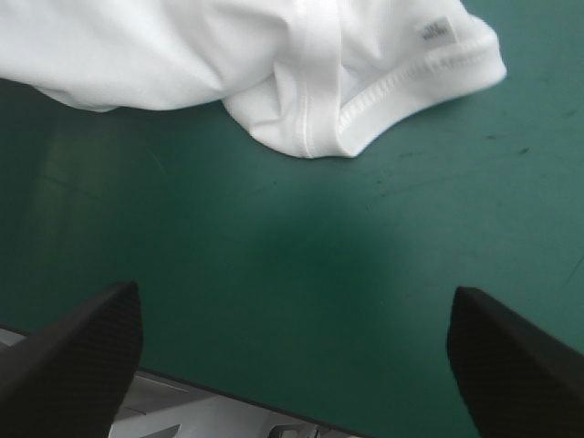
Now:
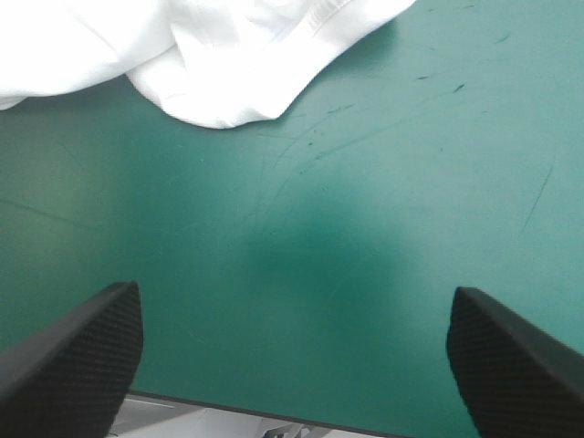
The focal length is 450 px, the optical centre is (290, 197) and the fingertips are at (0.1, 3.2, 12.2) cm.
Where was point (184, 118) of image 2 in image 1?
[268, 144]
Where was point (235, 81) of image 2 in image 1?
[322, 118]
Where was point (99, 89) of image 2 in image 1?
[193, 110]
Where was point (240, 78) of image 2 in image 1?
[327, 116]
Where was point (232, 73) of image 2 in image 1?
[320, 111]
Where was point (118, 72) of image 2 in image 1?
[217, 97]
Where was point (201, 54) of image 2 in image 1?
[295, 90]
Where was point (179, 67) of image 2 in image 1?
[272, 99]
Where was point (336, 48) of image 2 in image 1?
[420, 103]
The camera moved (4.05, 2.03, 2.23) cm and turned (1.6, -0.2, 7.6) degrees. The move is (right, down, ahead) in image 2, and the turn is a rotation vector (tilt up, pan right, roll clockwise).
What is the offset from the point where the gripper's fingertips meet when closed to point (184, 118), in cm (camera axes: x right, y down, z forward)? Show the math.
Match in image 1: (268, 144)
Lens distortion: small
Corrected for the turn = (268, 144) rotated by (-1.6, 0.2, -7.6) degrees = (264, 160)
Shift in x = 264 - 184 = 80 px
Pixels from centre = 264 - 290 = -26 px
Depth = (focal length × move right - pixels from centre × move ahead) / shift = (450 × 4.05 - (-26) × 2.23) / 80 = (1822.5 - (-57.98)) / 80 = 1880.48 / 80 = 23.5 cm
Right of the camera = (x - centre x) × depth / focal length = (184 - 290) × 23.5 / 450 = -5.5 cm
Down from the camera = (y - centre y) × depth / focal length = (118 - 197) × 23.5 / 450 = -4.1 cm
From the fingertips = (right, down, depth) - fingertips = (-5.5, -4.1, 23.5) - (0.1, 3.2, 12.2) = (-5.6, -7.3, 11.3) cm
Between the fingers? no
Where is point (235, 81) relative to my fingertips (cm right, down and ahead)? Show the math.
Match in image 1: (322, 118)
Lens distortion: small
Corrected for the turn = (322, 118) rotated by (-1.6, 0.2, -7.6) degrees = (314, 127)
Shift in x = 314 - 235 = 79 px
Pixels from centre = 314 - 290 = 24 px
Depth = (focal length × move right - pixels from centre × move ahead) / shift = (450 × 4.05 - 24 × 2.23) / 79 = (1822.5 - 53.52) / 79 = 1768.98 / 79 = 22.4 cm
Right of the camera = (x - centre x) × depth / focal length = (235 - 290) × 22.4 / 450 = -2.7 cm
Down from the camera = (y - centre y) × depth / focal length = (81 - 197) × 22.4 / 450 = -5.8 cm
From the fingertips = (right, down, depth) - fingertips = (-2.7, -5.8, 22.4) - (0.1, 3.2, 12.2) = (-2.8, -9.0, 10.2) cm
Between the fingers? no
